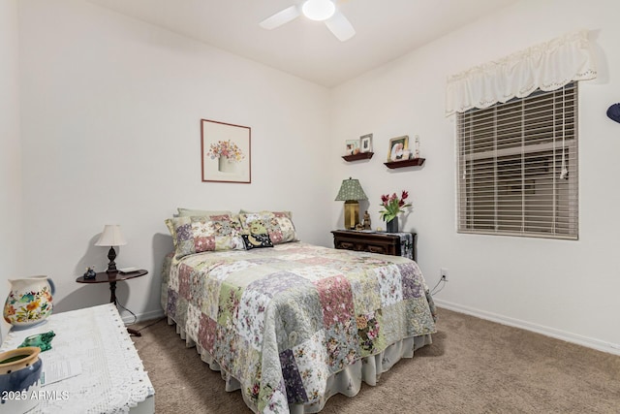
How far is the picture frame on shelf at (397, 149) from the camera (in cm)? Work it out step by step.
Opposite edges: (398, 136), (398, 160)
Real size: about 28.7 cm
Size in pixels = 160 - 136 = 24 px
Focal length: about 300 px
Depth = focal length * real size / size in pixels = 300 * 28.7 / 24 = 358.8 cm
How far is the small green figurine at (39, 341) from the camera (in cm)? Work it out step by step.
Opposite edges: (18, 347), (53, 338)
Real size: about 13.0 cm
Size in pixels = sqrt((53 - 18)^2 + (347 - 338)^2) = 36 px
Depth = focal length * real size / size in pixels = 300 * 13.0 / 36 = 108.3 cm
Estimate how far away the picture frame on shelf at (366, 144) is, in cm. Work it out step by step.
Opposite edges: (366, 134), (366, 152)
Real size: about 24.4 cm
Size in pixels = 152 - 134 = 18 px
Depth = focal length * real size / size in pixels = 300 * 24.4 / 18 = 406.7 cm
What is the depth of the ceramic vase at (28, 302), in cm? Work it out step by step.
Opposite edges: (28, 277), (28, 327)
Real size: about 20.7 cm
Size in pixels = 327 - 277 = 50 px
Depth = focal length * real size / size in pixels = 300 * 20.7 / 50 = 124.2 cm
